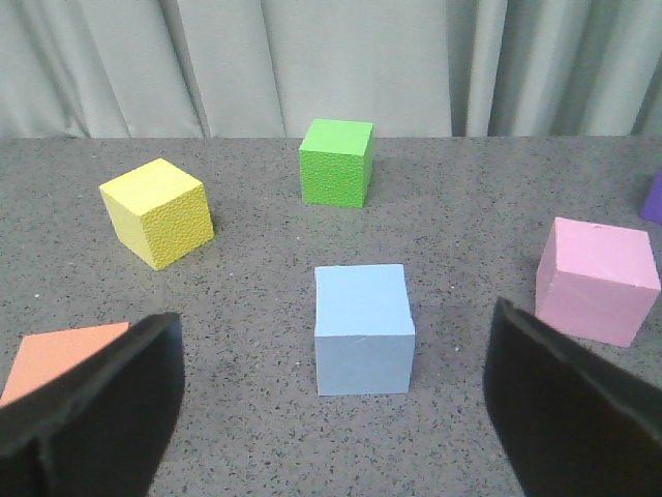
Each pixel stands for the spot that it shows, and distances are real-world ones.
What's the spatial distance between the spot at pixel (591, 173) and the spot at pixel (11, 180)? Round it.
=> 60 cm
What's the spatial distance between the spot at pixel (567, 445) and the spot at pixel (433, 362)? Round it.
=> 28 cm
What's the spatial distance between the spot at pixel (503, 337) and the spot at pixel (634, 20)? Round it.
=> 55 cm
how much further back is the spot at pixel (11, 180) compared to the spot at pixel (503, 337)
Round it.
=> 44 cm
